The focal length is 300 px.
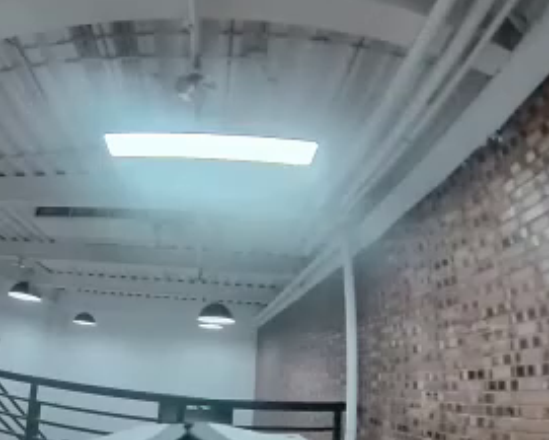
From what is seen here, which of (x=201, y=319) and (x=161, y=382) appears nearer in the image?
(x=201, y=319)

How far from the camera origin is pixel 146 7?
117.2 centimetres

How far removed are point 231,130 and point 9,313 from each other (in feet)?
19.953

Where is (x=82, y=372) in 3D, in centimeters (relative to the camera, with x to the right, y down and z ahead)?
(-417.2, 336.0, 534.2)

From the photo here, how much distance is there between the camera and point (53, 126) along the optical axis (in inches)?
82.65

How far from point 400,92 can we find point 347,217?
5.467 ft

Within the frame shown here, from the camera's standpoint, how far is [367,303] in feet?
9.145

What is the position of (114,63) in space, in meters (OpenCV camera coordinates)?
(-0.971, -1.058, 1.743)

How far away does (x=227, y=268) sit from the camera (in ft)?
15.055

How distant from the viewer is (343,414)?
2.683 meters

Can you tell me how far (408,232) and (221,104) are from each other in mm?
1655

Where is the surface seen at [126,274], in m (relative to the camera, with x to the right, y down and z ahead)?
(-2.991, 1.082, 5.678)

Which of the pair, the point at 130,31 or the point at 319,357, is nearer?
the point at 130,31

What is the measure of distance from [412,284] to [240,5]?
6.646ft

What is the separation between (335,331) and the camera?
3376 mm

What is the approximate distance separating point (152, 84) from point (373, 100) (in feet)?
5.043

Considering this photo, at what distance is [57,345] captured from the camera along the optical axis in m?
5.359

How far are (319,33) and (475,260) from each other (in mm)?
1530

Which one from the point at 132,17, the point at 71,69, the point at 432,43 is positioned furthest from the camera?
the point at 71,69

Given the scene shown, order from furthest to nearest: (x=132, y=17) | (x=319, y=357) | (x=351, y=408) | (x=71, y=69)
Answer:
(x=319, y=357) → (x=351, y=408) → (x=71, y=69) → (x=132, y=17)

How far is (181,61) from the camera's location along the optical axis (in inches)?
71.75

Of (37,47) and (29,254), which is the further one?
(29,254)

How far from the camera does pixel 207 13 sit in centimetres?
125.8
